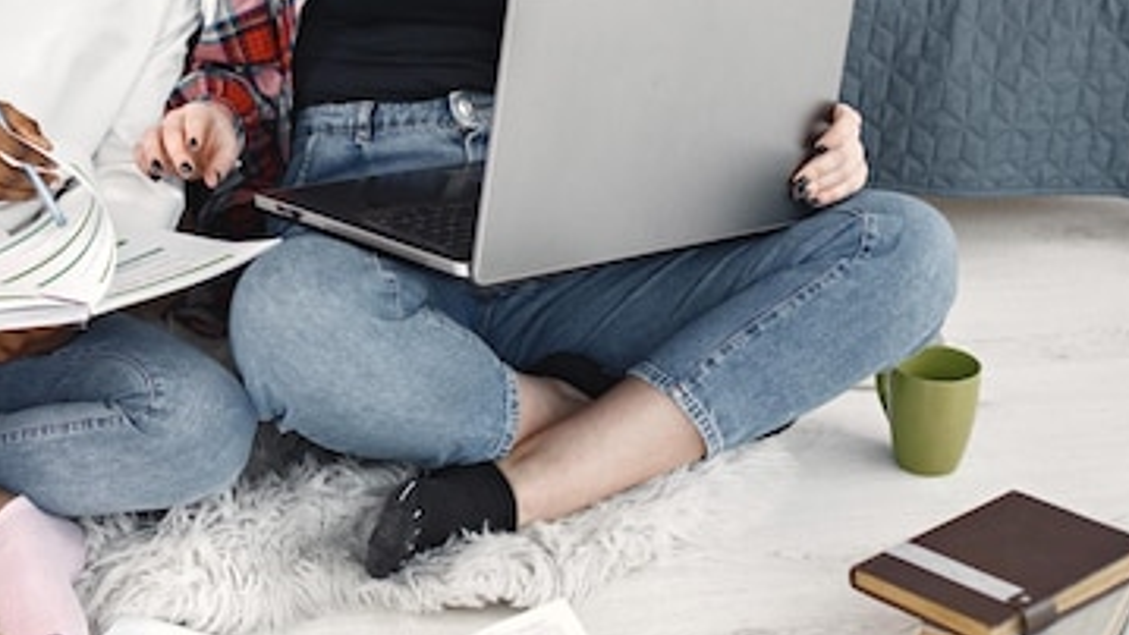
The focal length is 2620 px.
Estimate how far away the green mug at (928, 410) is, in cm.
231.1
